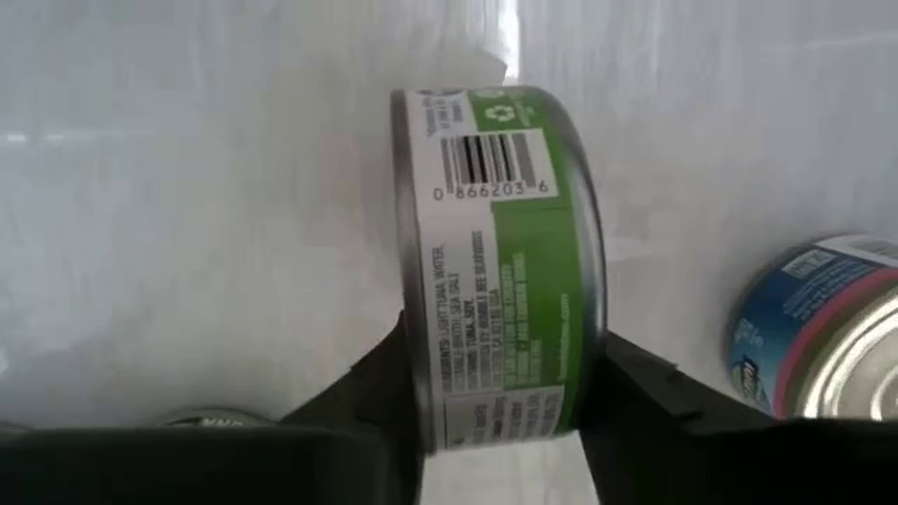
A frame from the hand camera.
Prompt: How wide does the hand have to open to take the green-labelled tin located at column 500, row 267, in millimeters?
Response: 32

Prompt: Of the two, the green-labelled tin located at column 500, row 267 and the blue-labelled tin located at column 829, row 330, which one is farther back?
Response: blue-labelled tin

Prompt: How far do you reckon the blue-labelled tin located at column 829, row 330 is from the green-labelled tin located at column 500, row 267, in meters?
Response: 0.13

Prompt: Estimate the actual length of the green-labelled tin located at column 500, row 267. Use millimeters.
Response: 65

